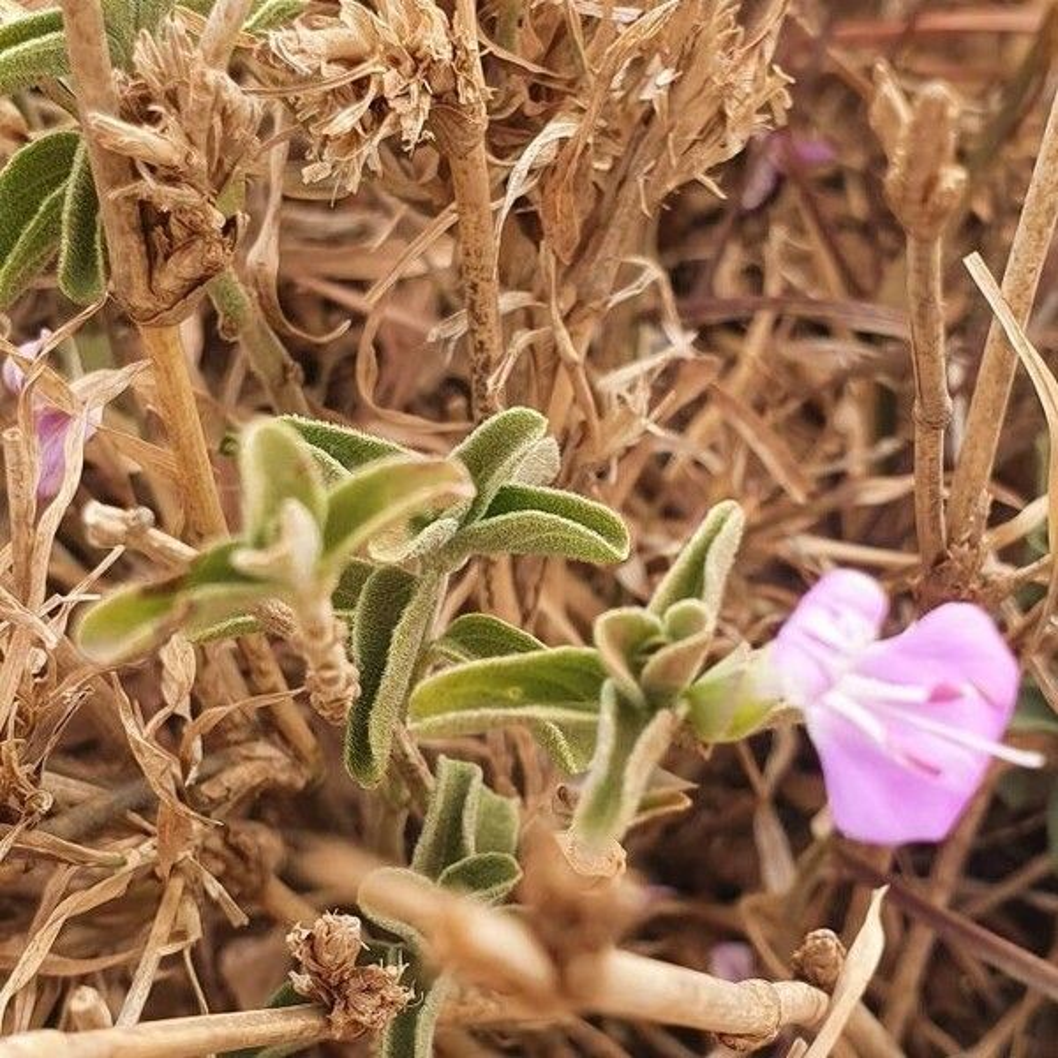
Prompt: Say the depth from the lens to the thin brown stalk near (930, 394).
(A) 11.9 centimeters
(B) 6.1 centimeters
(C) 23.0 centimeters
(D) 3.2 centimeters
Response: (C)

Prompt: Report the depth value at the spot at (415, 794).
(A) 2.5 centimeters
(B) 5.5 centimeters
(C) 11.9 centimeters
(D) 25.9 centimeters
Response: (D)

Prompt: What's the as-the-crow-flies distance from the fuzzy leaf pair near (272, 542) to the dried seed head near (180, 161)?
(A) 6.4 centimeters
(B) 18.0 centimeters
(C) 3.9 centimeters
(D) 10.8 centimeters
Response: (C)

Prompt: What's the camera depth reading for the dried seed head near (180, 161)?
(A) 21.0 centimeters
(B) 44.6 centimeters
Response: (A)

